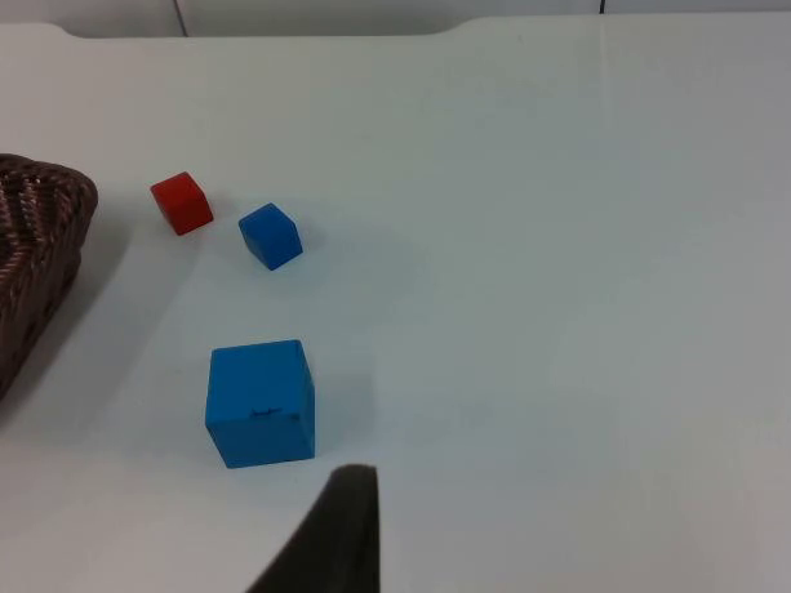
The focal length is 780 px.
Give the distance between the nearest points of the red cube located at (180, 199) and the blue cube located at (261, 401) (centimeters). 16
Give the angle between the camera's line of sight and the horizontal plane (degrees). 49
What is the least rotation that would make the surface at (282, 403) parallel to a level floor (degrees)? 2
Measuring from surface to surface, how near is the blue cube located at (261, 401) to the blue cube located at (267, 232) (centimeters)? 10
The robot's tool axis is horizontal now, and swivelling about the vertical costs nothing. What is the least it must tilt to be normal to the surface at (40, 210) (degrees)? 63
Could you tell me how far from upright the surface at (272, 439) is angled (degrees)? 0
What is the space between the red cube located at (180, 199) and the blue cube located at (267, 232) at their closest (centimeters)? 4
